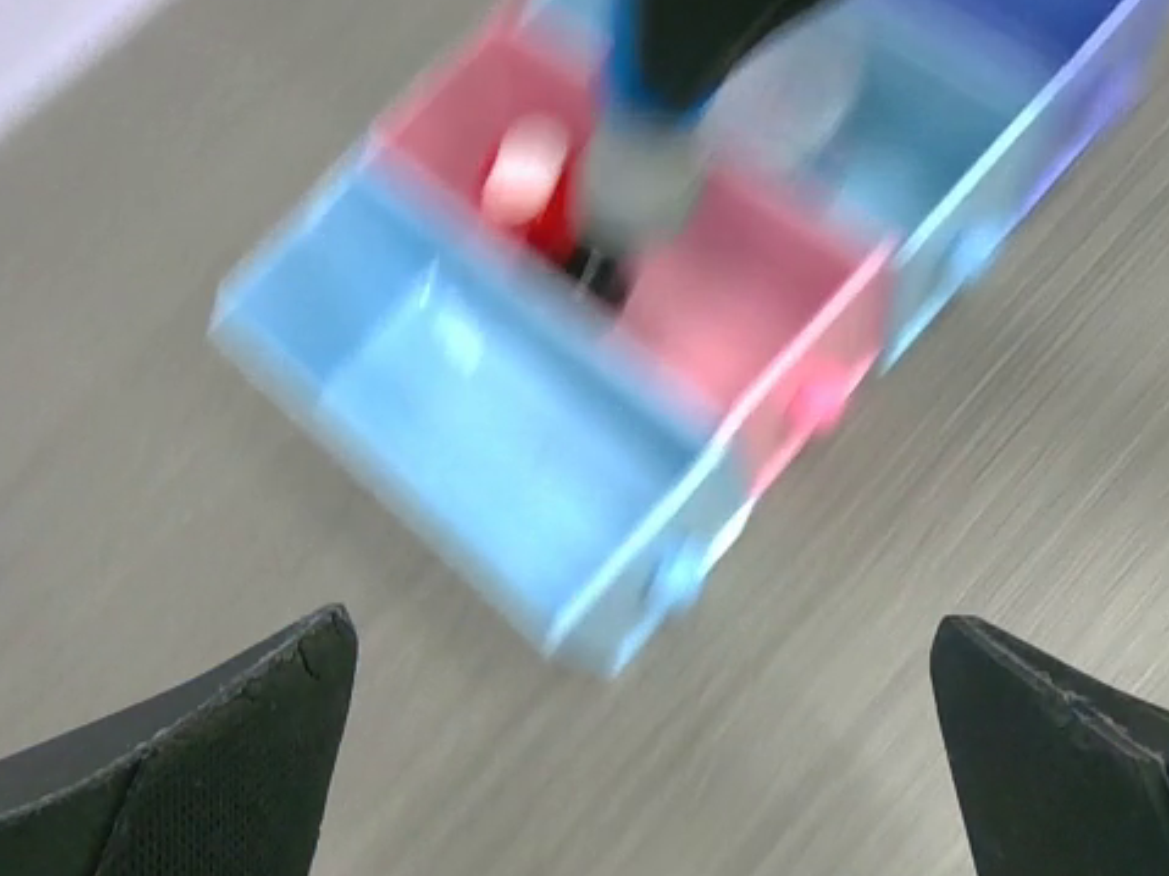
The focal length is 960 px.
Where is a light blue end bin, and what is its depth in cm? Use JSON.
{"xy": [518, 440], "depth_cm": 35.7}
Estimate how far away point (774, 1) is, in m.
0.195
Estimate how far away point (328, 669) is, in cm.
13.6
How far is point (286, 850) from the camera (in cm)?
12.1
